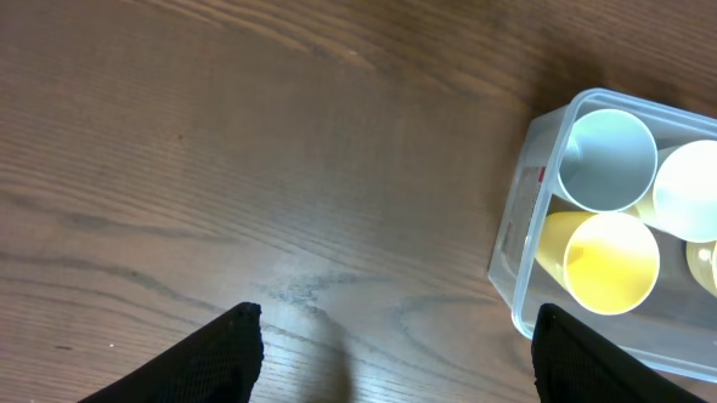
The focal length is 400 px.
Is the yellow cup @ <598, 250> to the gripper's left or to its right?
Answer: Right.
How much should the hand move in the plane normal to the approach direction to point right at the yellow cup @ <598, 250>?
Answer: Right by 6.7 inches and down by 4.6 inches.
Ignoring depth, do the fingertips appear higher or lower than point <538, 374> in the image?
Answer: Higher.
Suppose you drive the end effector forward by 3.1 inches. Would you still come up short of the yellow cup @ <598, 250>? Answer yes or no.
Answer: Yes.
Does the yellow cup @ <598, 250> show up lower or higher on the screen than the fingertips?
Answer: Higher.
